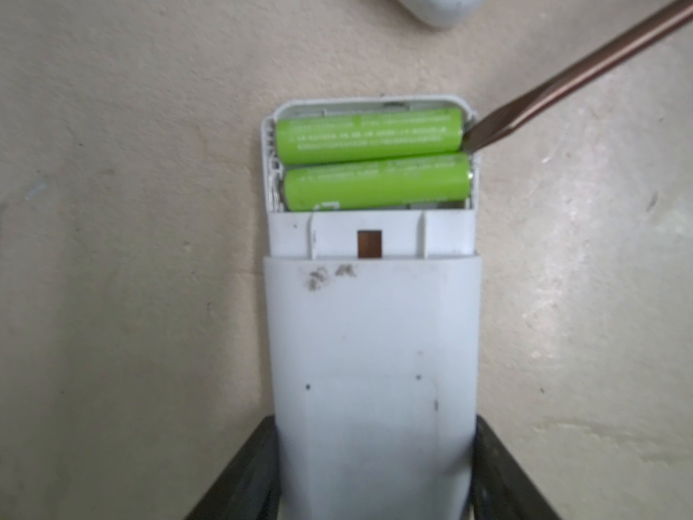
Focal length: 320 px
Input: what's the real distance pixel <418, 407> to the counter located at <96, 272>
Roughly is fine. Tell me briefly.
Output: Around 100 mm, point to point.
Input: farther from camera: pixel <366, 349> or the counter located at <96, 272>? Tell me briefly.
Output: It's the counter located at <96, 272>.
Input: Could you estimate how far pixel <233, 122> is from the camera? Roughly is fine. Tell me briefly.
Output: 89 mm from the camera.
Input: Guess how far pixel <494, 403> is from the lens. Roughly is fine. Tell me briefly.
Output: 92 mm.
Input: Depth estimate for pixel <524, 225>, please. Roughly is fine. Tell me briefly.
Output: 83 mm or so.
